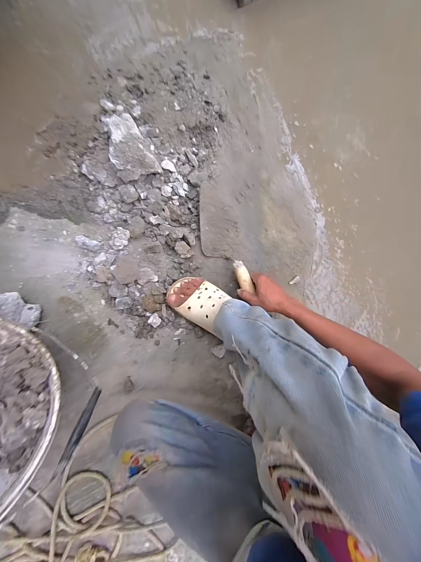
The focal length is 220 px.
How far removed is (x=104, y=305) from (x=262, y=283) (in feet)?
1.322

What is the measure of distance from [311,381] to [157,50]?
2.844 feet

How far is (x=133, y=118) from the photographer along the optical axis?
54.5 cm

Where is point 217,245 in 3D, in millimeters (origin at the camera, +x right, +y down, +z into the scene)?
(20, -94, 596)

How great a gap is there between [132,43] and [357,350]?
92.4 cm

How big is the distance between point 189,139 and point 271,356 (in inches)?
23.29

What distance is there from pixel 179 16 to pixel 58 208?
0.630 m

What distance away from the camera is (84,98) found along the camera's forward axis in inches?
23.40

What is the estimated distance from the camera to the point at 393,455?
13.1cm

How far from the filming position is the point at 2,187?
0.557m

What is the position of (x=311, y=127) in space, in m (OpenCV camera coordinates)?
(0.298, -0.454, 0.656)

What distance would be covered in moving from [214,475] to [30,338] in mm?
361

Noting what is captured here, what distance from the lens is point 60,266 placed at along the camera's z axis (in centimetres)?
56.7

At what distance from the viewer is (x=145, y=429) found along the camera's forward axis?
1.227 ft

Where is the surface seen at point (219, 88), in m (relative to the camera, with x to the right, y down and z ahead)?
(0.024, -0.546, 0.631)

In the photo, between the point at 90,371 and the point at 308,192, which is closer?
the point at 90,371

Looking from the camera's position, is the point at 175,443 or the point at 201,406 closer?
the point at 175,443

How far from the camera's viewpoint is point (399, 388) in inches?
12.51

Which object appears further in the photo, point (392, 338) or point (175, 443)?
point (392, 338)

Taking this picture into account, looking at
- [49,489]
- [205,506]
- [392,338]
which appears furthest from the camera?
[392,338]

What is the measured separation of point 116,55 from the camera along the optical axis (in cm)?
60.1

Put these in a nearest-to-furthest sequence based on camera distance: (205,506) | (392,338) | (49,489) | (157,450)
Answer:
(205,506)
(157,450)
(49,489)
(392,338)

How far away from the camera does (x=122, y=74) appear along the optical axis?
23.69 inches
